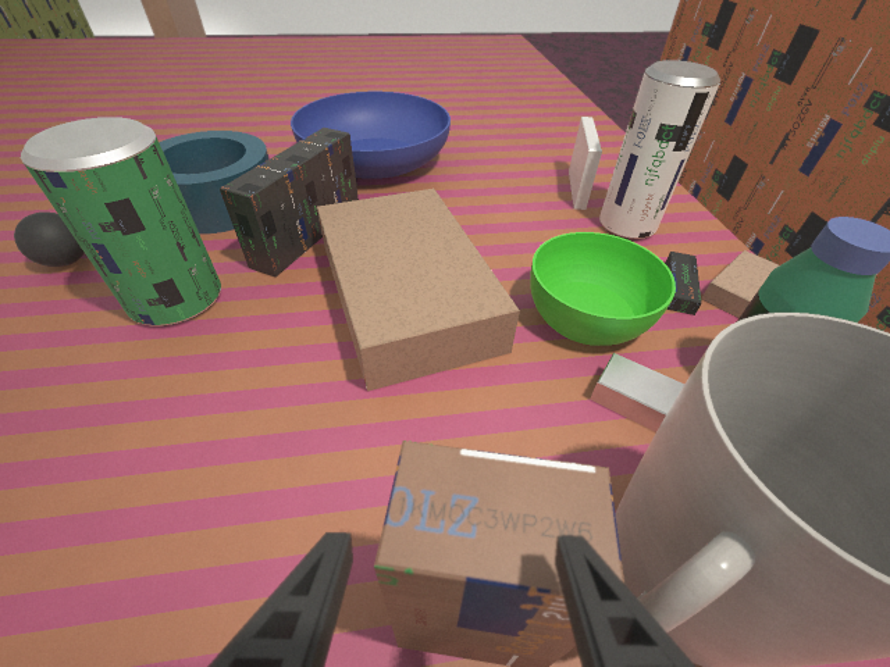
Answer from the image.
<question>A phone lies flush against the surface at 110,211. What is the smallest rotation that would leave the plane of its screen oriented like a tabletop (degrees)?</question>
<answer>approximately 90 deg</answer>
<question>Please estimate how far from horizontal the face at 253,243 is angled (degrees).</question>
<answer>approximately 90 deg</answer>
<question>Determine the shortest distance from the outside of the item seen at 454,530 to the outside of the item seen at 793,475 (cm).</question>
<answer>approximately 1.2 cm</answer>
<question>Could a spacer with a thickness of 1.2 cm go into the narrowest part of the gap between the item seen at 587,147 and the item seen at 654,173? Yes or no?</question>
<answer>yes</answer>
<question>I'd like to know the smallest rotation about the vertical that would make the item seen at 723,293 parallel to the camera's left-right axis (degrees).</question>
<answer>approximately 43 deg</answer>
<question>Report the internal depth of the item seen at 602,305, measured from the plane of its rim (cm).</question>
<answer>approximately 3.8 cm</answer>
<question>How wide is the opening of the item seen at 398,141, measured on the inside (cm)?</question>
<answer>approximately 16.5 cm</answer>
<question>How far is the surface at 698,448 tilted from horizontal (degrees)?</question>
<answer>approximately 89 deg</answer>
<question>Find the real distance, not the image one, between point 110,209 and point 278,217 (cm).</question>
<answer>approximately 11.0 cm</answer>
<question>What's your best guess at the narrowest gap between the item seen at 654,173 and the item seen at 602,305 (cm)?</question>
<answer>approximately 6.4 cm</answer>
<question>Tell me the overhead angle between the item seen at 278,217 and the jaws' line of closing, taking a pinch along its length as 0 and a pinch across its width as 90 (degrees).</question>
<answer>approximately 67 deg</answer>
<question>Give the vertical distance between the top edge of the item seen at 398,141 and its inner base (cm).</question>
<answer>approximately 4.3 cm</answer>
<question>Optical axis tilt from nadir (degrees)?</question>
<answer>approximately 44 deg</answer>
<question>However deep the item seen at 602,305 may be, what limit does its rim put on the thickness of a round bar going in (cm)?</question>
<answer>approximately 9.3 cm</answer>
